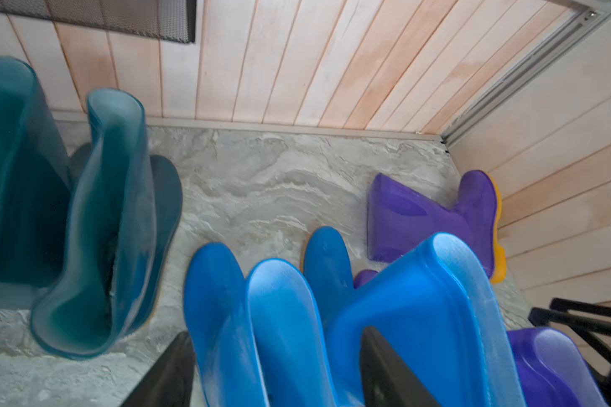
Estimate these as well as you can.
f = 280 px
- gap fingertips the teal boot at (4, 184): 185 millimeters.
